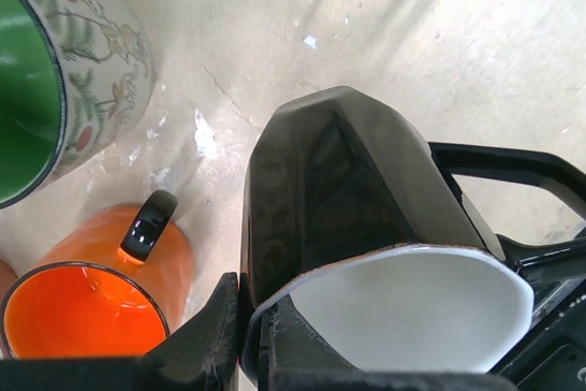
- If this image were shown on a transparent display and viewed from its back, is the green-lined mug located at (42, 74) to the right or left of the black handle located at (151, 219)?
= right
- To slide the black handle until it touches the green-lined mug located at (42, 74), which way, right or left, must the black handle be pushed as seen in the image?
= left
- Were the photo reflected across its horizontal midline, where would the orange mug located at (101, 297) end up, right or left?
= left
